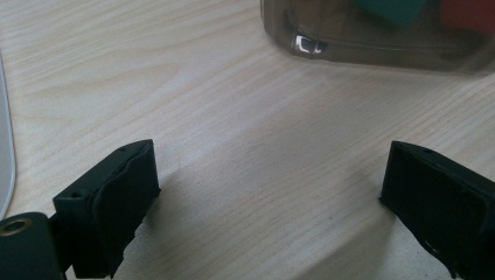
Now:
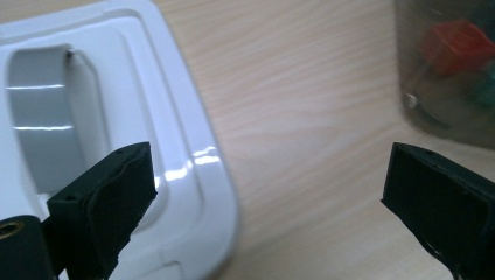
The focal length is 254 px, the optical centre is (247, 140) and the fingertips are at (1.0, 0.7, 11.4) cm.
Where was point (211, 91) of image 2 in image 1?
[17, 39]
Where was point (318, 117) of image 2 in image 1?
[156, 54]
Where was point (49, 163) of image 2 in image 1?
out of view
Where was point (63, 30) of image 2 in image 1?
out of view
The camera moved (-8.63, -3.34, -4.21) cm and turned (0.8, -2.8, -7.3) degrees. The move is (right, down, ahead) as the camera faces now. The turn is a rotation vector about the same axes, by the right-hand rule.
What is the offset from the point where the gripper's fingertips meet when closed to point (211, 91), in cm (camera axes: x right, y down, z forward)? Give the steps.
Match in image 1: (17, 39)
Lens distortion: small
Corrected for the turn = (17, 39) rotated by (-0.8, 2.8, 7.3) degrees = (53, 21)
Disparity in x = 53 − 211 = -158 px
Pixels from centre = 53 − 247 = -194 px
Depth = (focal length × move right − pixels from centre × move ahead) ÷ disparity = (254 × (-8.63) − (-194) × (-4.21)) ÷ (-158) = (-2192.02 − 816.74) ÷ (-158) = -3008.76 ÷ (-158) = 19.0 cm
Right of the camera = (x − centre x) × depth ÷ focal length = (211 − 247) × 19.0 ÷ 254 = -2.7 cm
Down from the camera = (y − centre y) × depth ÷ focal length = (91 − 140) × 19.0 ÷ 254 = -3.7 cm
From the fingertips = (right, down, depth) − fingertips = (-2.7, -3.7, 19.0) − (1.0, 0.7, 11.4) = (-3.7, -4.4, 7.6) cm
Between the fingers? no
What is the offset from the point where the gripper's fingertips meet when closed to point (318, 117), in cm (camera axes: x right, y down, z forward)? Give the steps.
Match in image 1: (156, 54)
Lens distortion: small
Corrected for the turn = (156, 54) rotated by (-0.8, 2.8, 7.3) degrees = (181, 49)
Disparity in x = 181 − 318 = -137 px
Pixels from centre = 181 − 247 = -66 px
Depth = (focal length × move right − pixels from centre × move ahead) ÷ disparity = (254 × (-8.63) − (-66) × (-4.21)) ÷ (-137) = (-2192.02 − 277.86) ÷ (-137) = -2469.88 ÷ (-137) = 18.0 cm
Right of the camera = (x − centre x) × depth ÷ focal length = (318 − 247) × 18.0 ÷ 254 = 5.0 cm
Down from the camera = (y − centre y) × depth ÷ focal length = (117 − 140) × 18.0 ÷ 254 = -1.6 cm
From the fingertips = (right, down, depth) − fingertips = (5.0, -1.6, 18.0) − (1.0, 0.7, 11.4) = (4.0, -2.3, 6.6) cm
Between the fingers? no
